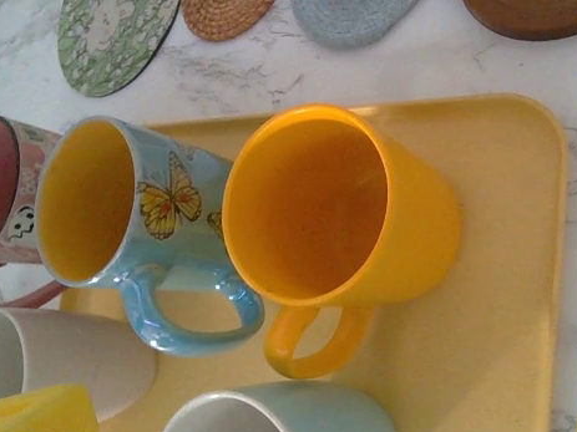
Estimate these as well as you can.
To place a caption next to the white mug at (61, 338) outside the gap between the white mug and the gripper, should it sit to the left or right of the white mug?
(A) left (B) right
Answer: A
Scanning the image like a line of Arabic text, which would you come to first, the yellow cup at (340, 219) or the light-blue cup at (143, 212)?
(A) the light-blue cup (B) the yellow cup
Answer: B
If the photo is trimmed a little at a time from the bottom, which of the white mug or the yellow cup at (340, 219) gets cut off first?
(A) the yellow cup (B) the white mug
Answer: B
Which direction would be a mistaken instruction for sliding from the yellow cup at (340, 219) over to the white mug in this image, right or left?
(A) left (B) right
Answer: B
